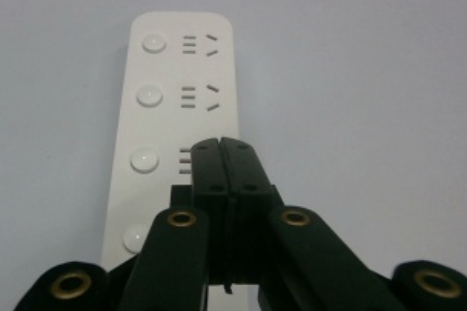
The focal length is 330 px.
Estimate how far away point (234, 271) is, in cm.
8.9
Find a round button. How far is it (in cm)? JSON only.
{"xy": [143, 159], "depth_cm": 17.7}
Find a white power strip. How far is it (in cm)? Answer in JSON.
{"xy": [177, 100], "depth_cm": 19.6}
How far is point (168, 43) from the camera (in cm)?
21.6
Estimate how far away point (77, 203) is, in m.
0.197
